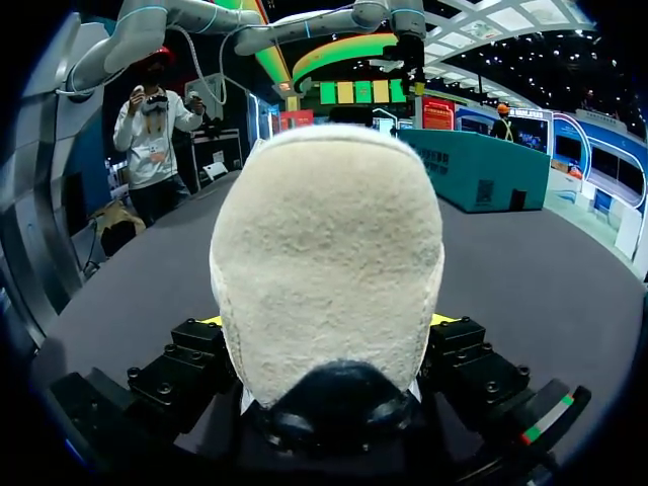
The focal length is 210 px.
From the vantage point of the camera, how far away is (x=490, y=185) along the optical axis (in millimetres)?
296

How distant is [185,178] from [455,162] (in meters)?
2.02

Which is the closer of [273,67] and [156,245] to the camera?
[156,245]

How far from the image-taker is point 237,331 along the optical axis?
5.3 cm

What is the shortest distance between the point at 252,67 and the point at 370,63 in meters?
3.30

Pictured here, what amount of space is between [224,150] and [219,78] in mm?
3547

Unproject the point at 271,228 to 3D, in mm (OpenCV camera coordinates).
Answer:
(-14, -1, 52)

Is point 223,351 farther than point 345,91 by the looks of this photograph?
No

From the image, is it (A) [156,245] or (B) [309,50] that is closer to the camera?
(A) [156,245]

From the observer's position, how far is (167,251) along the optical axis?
9.47 inches

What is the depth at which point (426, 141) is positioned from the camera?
42.4 centimetres

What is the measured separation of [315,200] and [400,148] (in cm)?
2.8

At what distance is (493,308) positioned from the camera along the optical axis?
0.13m

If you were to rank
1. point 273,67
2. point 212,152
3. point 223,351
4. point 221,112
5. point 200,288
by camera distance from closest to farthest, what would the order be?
point 223,351
point 200,288
point 212,152
point 221,112
point 273,67

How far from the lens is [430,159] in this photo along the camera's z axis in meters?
0.42

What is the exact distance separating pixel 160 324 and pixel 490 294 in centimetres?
29.1

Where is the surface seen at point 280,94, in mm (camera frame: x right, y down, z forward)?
(-1350, -3920, 5078)

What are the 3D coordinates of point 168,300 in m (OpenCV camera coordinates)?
(-0.154, 0.065, 0.157)

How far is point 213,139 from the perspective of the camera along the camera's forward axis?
1827 millimetres

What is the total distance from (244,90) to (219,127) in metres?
3.71

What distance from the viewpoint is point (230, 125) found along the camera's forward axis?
211.1 cm

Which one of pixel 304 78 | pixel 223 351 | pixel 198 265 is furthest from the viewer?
pixel 304 78

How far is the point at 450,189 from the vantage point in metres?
0.36
